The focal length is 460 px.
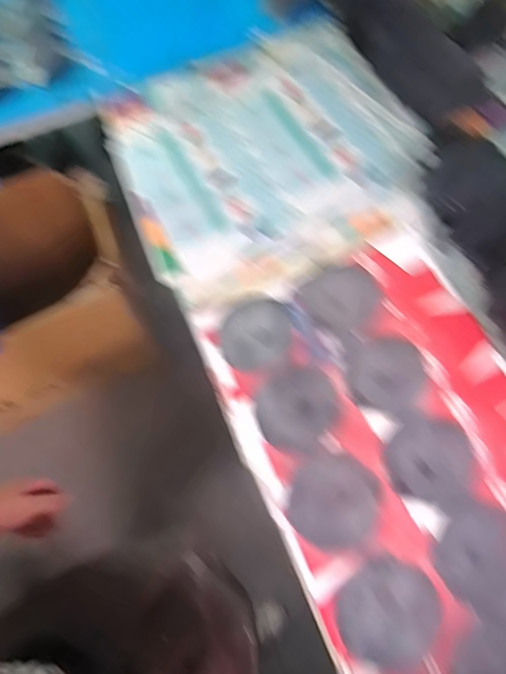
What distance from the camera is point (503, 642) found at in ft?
2.139

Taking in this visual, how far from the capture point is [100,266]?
3.786 feet

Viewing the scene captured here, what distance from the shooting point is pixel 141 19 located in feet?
5.553

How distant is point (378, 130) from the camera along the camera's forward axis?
103.4 centimetres

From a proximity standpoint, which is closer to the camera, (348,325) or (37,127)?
(348,325)

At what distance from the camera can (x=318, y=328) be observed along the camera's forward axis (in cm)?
84.4

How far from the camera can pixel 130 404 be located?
1.976m

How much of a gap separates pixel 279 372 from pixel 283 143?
1.779 ft

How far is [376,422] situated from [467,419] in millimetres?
155

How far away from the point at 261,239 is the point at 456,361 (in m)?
0.437

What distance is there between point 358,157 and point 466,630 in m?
0.886

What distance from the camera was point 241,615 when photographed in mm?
643

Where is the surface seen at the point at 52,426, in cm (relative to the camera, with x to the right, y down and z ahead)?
(-84.4, 37.5, 195.1)

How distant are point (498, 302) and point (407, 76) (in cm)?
58.6

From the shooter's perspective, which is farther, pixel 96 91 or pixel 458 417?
pixel 96 91

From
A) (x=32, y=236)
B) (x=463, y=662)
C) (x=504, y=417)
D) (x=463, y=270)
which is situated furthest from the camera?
(x=32, y=236)

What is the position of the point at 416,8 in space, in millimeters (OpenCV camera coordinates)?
(364, -731, 1019)

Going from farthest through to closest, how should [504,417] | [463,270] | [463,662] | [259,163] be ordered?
1. [259,163]
2. [463,270]
3. [504,417]
4. [463,662]

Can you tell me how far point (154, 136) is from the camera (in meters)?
1.035

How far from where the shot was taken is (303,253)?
909mm

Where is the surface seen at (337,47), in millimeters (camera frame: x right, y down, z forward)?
(207, -709, 1123)

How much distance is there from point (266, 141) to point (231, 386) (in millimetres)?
580

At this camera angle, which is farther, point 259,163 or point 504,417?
point 259,163
